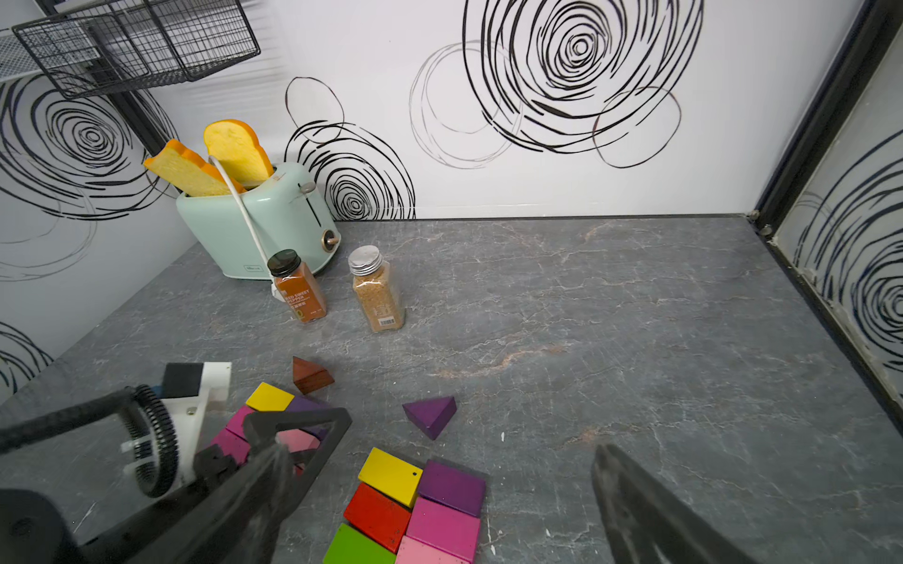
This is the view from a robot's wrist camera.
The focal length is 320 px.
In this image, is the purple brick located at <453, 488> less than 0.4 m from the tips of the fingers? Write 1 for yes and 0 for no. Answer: 1
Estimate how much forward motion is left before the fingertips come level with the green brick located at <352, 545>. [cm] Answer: ~9 cm
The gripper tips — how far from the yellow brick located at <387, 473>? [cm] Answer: ~26 cm
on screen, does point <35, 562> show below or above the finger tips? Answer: Below
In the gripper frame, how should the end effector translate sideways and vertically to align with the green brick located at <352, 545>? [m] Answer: Left 0.08 m and down 0.23 m
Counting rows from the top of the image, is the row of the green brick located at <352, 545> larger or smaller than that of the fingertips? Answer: Larger
